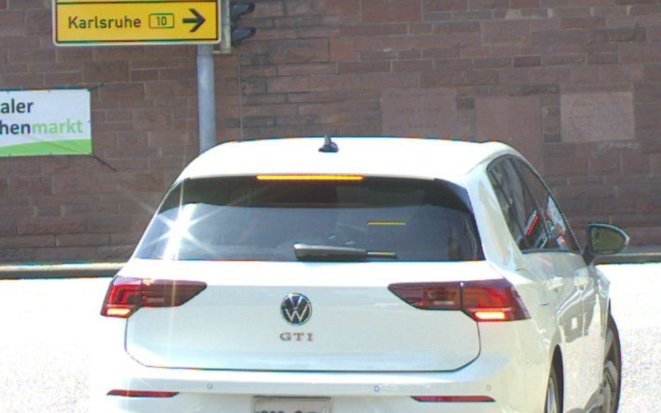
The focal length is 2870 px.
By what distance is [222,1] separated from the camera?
34389 millimetres

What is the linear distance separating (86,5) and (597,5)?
6.25 meters

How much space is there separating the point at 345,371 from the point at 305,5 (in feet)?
82.5

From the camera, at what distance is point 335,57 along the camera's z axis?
1381 inches

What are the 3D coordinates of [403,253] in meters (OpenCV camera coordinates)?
(0.25, 0.16, 10.00)

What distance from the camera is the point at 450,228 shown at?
33.1 feet

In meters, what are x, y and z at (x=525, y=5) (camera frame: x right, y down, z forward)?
(2.38, -2.45, 35.08)

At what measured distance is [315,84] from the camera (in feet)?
115

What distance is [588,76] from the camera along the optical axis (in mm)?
35133

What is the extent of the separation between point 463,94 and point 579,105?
56.3 inches

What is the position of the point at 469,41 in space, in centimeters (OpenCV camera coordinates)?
(171, -201, 3511)

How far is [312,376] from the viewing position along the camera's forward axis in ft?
33.4

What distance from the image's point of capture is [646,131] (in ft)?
115

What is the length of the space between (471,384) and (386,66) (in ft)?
82.2

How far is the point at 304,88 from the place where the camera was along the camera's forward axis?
3495cm

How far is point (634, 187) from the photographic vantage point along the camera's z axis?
35.1 metres
